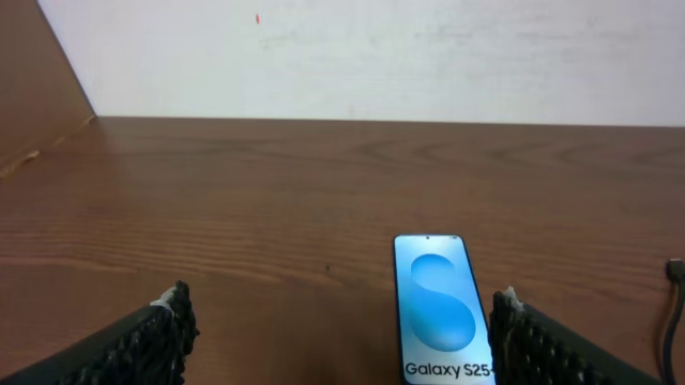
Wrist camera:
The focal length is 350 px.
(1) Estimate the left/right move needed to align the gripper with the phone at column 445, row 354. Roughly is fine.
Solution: 8 cm right
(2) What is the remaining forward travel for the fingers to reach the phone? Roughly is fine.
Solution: 12 cm
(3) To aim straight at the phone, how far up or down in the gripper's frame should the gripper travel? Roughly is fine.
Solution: 16 cm down
